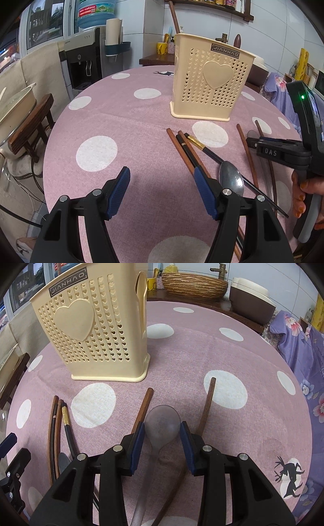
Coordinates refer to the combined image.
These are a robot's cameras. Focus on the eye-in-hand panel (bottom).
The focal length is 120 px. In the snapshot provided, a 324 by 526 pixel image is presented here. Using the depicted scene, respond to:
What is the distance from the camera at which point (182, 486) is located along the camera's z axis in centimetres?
9.3

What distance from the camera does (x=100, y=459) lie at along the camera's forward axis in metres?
0.067

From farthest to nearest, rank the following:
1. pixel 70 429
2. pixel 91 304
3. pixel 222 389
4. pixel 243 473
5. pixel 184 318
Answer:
1. pixel 184 318
2. pixel 222 389
3. pixel 70 429
4. pixel 91 304
5. pixel 243 473

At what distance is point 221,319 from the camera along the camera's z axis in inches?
12.50

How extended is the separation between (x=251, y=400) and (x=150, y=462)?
156 millimetres

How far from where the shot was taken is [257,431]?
0.396 ft

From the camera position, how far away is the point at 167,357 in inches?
7.58

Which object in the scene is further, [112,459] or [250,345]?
[250,345]

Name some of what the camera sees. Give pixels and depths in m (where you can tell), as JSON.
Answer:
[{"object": "woven bowl", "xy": [194, 285]}, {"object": "translucent grey spoon", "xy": [162, 423], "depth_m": 0.126}, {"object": "cream perforated utensil holder", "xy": [91, 329], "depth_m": 0.100}, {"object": "brown box", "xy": [251, 297]}]

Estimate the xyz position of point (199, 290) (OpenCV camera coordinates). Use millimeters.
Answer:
(175, -485, 414)

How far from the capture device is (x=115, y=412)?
0.139 m

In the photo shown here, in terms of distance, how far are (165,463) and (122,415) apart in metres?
0.072

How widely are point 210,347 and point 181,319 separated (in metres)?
0.147

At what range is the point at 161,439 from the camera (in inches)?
4.60

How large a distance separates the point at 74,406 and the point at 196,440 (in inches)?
6.23

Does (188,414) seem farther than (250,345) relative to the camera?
No

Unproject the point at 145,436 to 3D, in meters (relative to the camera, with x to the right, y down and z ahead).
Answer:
(-0.018, 0.044, 0.122)

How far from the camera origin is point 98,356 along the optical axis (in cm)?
13.2
